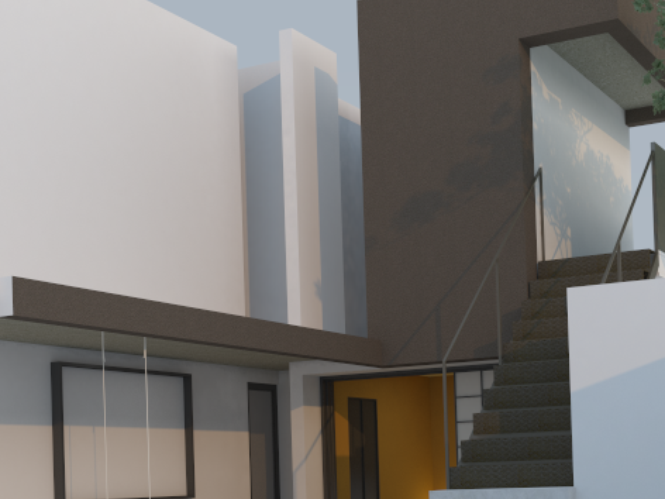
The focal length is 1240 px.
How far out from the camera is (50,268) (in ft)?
37.6

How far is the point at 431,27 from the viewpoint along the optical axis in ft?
42.1

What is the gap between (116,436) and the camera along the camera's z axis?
11872 millimetres

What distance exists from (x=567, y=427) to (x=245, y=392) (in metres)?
4.84

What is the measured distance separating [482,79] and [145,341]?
164 inches

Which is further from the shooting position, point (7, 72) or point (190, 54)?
point (190, 54)

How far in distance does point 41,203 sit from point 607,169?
6.55 meters

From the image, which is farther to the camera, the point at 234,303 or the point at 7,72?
the point at 234,303

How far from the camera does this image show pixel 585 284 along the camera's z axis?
11641 millimetres

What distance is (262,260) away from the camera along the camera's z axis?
48.7 ft

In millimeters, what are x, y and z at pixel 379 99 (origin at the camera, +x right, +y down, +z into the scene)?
(487, -1498, 13030)

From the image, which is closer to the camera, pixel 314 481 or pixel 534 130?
pixel 534 130

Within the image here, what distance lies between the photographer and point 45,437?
436 inches

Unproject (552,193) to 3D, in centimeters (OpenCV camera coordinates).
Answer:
(224, -56, 1281)

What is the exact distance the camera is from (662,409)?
8.94 metres

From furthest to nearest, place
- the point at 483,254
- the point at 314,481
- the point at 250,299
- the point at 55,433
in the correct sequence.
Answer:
1. the point at 250,299
2. the point at 314,481
3. the point at 483,254
4. the point at 55,433

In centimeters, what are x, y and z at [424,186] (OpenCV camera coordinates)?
(92, -61, 1262)

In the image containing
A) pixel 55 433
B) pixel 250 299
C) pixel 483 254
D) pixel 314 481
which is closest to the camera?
pixel 55 433

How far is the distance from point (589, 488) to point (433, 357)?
3.39 meters

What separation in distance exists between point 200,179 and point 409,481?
4.59 m

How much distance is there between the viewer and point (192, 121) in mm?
13677

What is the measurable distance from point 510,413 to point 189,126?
17.1ft

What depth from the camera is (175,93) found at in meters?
13.5
